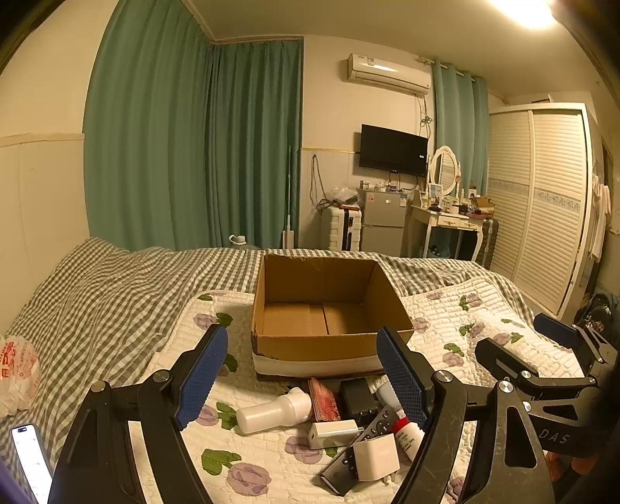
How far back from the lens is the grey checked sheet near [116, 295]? 377mm
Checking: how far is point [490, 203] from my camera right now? 1856mm
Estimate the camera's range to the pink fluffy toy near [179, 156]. no pink fluffy toy in this image
